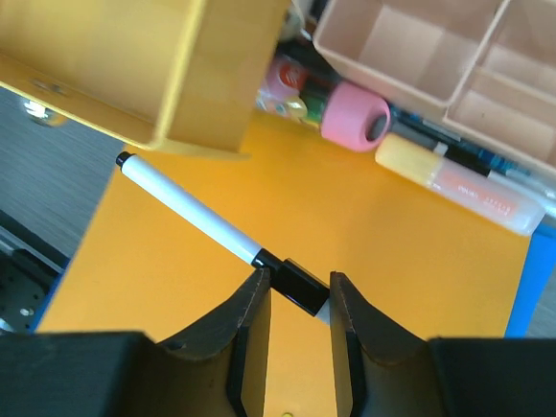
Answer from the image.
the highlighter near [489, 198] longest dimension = 11.8 cm
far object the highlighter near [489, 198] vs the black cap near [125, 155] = the highlighter
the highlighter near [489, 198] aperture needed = 2.4 cm
